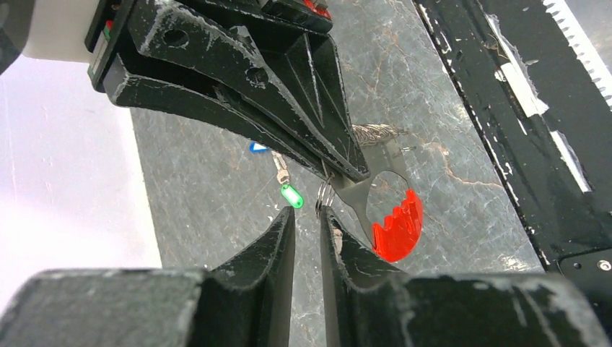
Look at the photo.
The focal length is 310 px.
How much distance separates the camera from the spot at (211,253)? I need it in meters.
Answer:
Depth: 0.632 m.
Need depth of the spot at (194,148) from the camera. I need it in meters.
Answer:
Estimated at 0.672 m.
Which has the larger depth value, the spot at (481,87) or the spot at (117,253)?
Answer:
The spot at (117,253), by depth.
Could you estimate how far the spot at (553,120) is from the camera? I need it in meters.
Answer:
It's 0.341 m away.
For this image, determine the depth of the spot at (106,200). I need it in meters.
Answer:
Roughly 0.715 m from the viewpoint.
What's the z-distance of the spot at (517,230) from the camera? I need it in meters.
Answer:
0.359 m, roughly.
